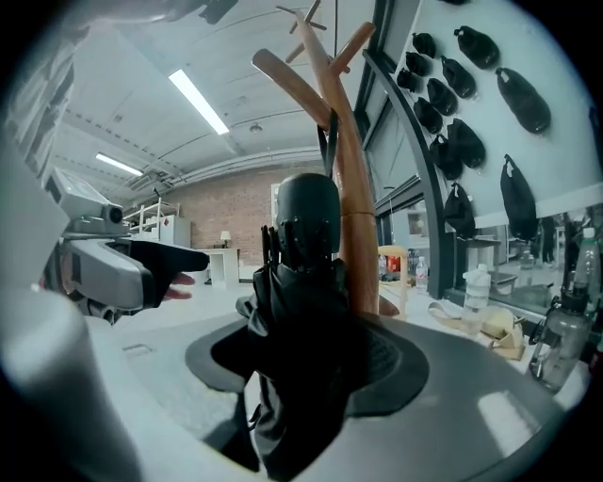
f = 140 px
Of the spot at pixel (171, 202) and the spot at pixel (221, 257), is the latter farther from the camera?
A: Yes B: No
B
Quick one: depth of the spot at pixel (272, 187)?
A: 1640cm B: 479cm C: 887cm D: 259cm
D
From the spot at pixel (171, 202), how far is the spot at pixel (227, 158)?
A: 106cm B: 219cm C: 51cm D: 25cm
B
